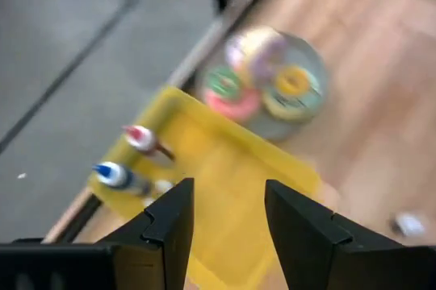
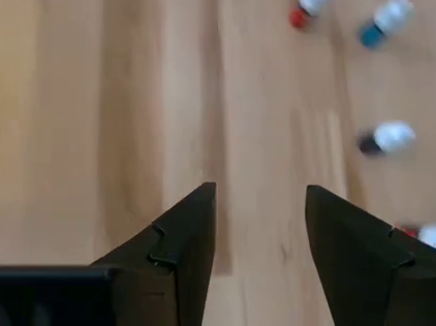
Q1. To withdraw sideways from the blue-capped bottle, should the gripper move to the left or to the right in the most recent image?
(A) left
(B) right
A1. (A) left

